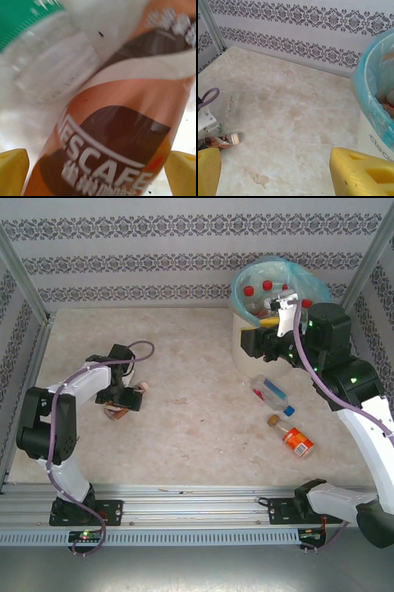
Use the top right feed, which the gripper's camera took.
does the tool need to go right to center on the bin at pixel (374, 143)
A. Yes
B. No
A
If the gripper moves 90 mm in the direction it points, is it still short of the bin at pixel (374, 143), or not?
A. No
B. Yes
B
